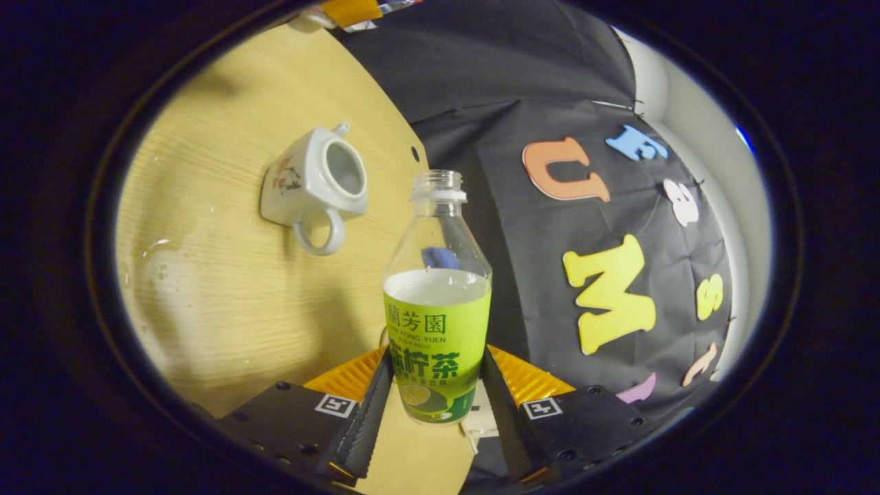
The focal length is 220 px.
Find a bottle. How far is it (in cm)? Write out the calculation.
Pixel: (438, 273)
Endpoints: (384, 291), (488, 302)
Apparent span = sqrt((488 - 384)^2 + (302 - 291)^2) = 105 px
Physical span ≈ 5.1 cm
Distance from the camera = focal length * physical span / apparent span = 220 * 5.1 / 105 = 10.7 cm
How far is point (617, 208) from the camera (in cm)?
59.5
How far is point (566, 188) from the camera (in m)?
0.65
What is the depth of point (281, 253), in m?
0.14
